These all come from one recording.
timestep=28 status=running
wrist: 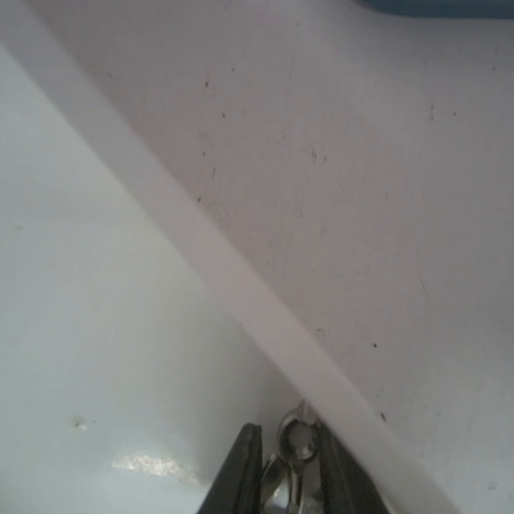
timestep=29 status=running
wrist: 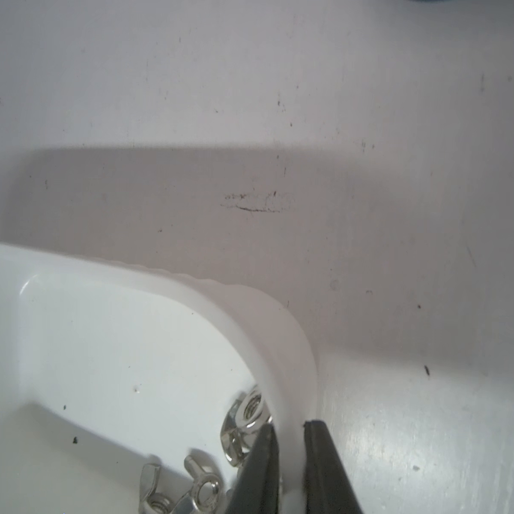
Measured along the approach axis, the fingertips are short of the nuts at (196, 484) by 2.8 cm.
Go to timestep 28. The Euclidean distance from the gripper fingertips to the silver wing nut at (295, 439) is 1.0 cm.
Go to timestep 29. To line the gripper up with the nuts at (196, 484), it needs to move 4.0 cm to the left.
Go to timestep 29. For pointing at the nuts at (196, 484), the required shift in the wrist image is down.
